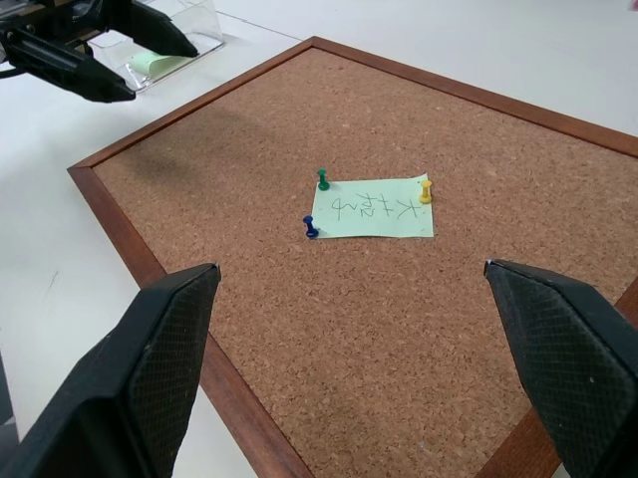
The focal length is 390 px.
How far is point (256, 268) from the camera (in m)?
0.233
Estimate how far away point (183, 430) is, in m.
0.076
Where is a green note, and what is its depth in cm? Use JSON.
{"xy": [374, 208], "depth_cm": 24.6}
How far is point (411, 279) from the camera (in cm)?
20.9
